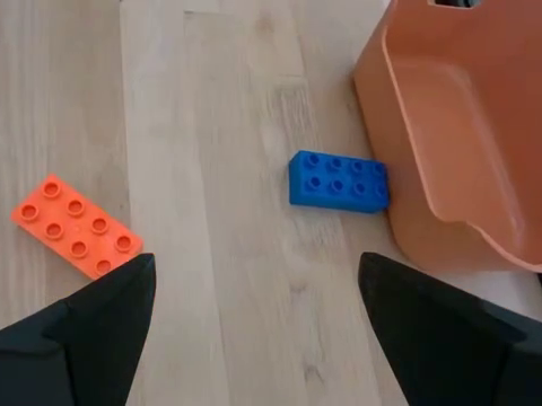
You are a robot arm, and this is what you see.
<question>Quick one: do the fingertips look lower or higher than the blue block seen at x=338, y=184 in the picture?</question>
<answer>In the picture, the fingertips appear lower than the blue block seen at x=338, y=184.</answer>
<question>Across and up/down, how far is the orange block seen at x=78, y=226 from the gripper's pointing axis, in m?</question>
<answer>You'd move 0.084 meters left and 0.021 meters down.</answer>
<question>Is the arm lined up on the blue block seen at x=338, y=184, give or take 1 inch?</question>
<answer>No.</answer>
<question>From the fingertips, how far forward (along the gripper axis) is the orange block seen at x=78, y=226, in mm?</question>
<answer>Estimated 77 millimeters.</answer>
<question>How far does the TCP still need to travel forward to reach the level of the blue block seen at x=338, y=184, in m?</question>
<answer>About 0.130 meters.</answer>
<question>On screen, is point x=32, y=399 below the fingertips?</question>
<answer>Yes.</answer>
